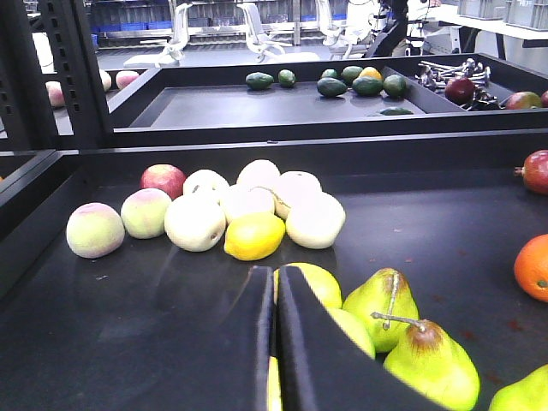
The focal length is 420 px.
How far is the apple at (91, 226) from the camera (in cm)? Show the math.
Real size ~ 7.9 cm
Edge pixels: (81, 205), (106, 254)
Apparent size = sqrt((106 - 81)**2 + (254 - 205)**2) = 55 px
Distance = focal length * real size / apparent size = 420 * 7.9 / 55 = 60.3 cm
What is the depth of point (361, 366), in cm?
7.1
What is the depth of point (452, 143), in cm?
81.0
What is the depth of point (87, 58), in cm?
80.9
